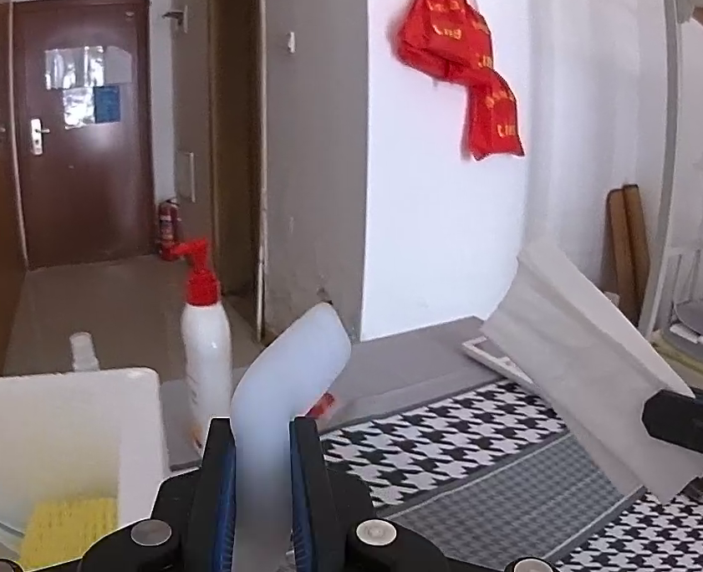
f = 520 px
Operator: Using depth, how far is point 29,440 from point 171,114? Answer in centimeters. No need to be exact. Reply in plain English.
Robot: From point 29,440 to point 171,114 it is 376 centimeters.
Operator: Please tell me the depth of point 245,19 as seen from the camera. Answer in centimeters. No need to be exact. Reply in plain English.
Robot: Seen from the camera, point 245,19 lies at a depth of 251 centimeters.
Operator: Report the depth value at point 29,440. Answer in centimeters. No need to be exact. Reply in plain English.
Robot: Seen from the camera, point 29,440 lies at a depth of 24 centimeters.
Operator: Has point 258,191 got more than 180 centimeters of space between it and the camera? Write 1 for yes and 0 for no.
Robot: 1
